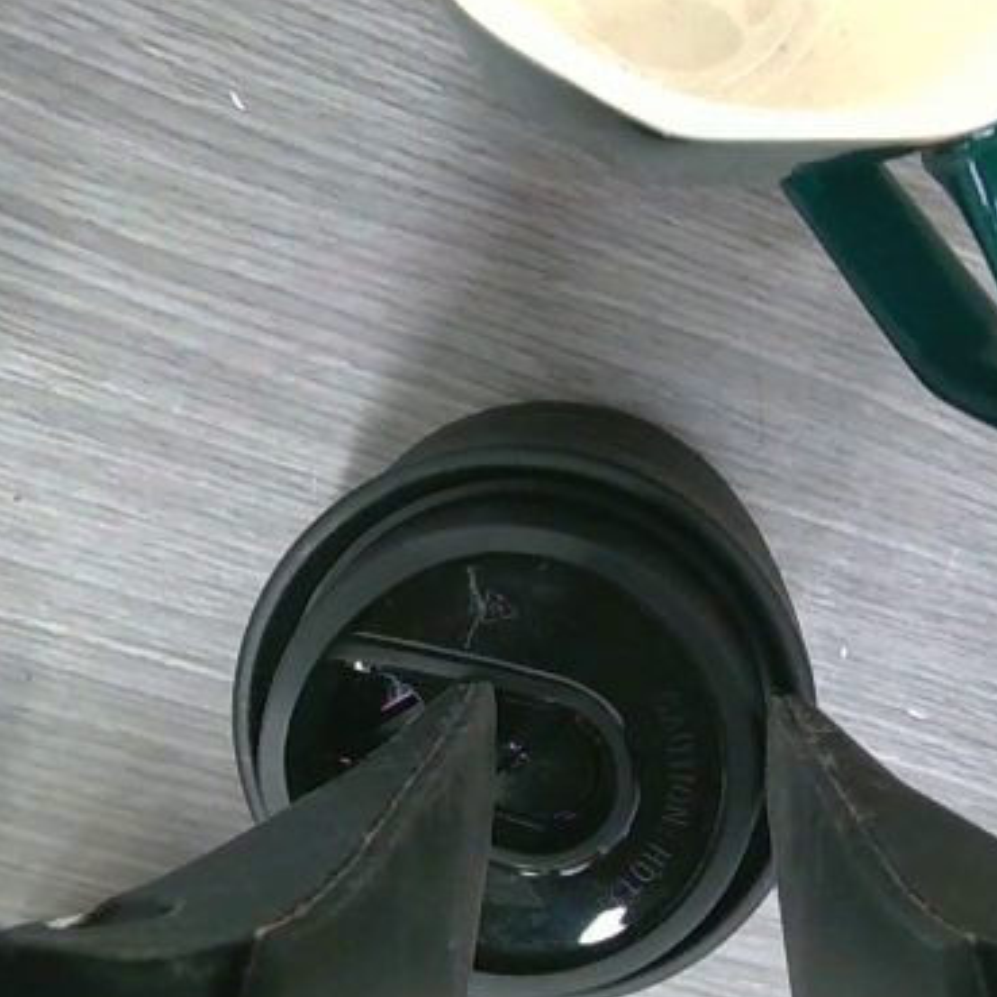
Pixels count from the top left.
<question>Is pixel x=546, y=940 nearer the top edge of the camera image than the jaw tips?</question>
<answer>No</answer>
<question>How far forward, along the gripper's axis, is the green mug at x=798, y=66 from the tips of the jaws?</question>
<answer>9.3 cm</answer>
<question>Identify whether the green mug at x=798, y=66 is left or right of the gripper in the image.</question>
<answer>Right</answer>
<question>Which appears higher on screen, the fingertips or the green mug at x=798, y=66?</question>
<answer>The green mug at x=798, y=66</answer>
